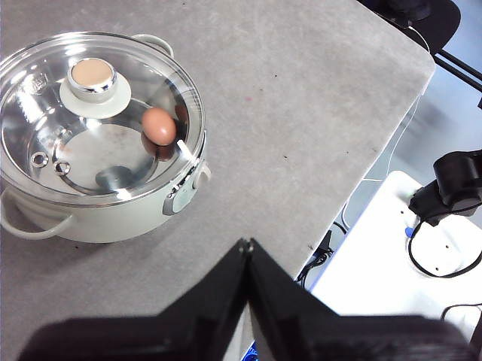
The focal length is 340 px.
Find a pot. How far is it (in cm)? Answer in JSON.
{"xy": [114, 219], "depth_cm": 36.0}
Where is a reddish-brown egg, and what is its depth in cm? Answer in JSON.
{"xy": [158, 125], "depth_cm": 45.3}
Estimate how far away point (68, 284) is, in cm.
42.5
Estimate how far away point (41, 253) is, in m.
0.433
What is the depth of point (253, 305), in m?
0.105
